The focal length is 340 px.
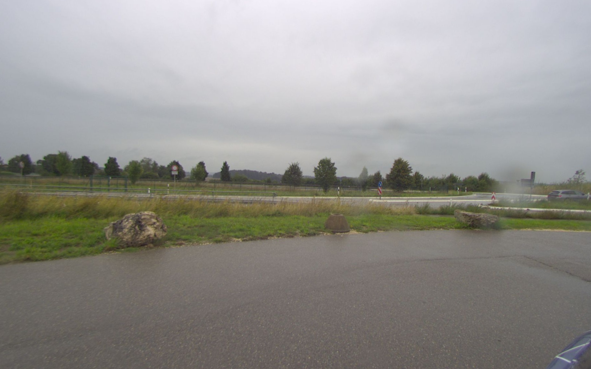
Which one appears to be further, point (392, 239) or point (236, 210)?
point (236, 210)

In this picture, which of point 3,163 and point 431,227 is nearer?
point 431,227

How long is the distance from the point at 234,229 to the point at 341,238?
2525 mm

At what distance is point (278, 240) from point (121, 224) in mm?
3156

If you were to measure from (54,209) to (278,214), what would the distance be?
19.4 feet

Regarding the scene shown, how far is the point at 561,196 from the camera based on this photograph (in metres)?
36.6

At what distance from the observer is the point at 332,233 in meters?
8.79

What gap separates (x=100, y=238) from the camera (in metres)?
6.39

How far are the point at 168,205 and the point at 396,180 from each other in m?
49.1

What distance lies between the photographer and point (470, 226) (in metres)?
10.3

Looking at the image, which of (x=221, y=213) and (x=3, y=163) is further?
(x=3, y=163)

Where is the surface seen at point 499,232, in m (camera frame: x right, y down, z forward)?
(5.92, 1.33, 9.99)

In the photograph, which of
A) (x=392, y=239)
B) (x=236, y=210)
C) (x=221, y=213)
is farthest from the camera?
(x=236, y=210)

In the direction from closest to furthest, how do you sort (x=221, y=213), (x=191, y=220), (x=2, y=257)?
(x=2, y=257) < (x=191, y=220) < (x=221, y=213)

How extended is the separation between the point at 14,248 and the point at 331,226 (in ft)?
21.6

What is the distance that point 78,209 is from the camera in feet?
26.9

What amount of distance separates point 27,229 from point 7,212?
4.50ft

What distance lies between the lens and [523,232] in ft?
31.0

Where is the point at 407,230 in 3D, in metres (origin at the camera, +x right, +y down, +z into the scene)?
(3.06, 1.22, 9.38)

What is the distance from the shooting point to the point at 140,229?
6331 millimetres

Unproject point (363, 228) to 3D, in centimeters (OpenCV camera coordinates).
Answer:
(188, 117, 941)

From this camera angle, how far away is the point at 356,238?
807 centimetres

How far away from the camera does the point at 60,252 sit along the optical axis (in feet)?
18.1
